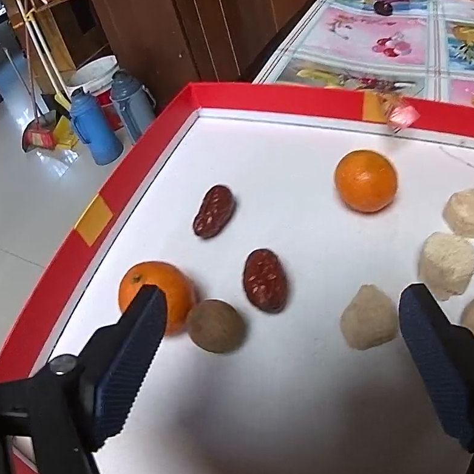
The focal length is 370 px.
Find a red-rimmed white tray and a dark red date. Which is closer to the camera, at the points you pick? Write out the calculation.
Red-rimmed white tray: at (297, 455), depth ~ 11.7 cm
Dark red date: at (216, 211), depth ~ 18.9 cm
Depths: 11.7 < 18.9
Closer to the camera: red-rimmed white tray
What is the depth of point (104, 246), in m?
0.193
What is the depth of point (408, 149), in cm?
22.7
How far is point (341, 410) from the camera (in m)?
0.127
